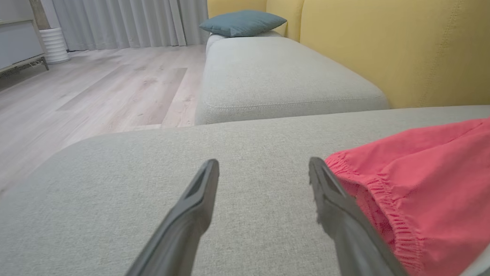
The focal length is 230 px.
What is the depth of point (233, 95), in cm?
61.1
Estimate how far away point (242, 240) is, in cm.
20.8
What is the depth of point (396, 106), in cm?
68.4
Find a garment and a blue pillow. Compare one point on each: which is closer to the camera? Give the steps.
Garment: at (431, 201), depth ≈ 17.9 cm
Blue pillow: at (241, 21), depth ≈ 153.8 cm
Comparison: 17.9 < 153.8
Answer: garment
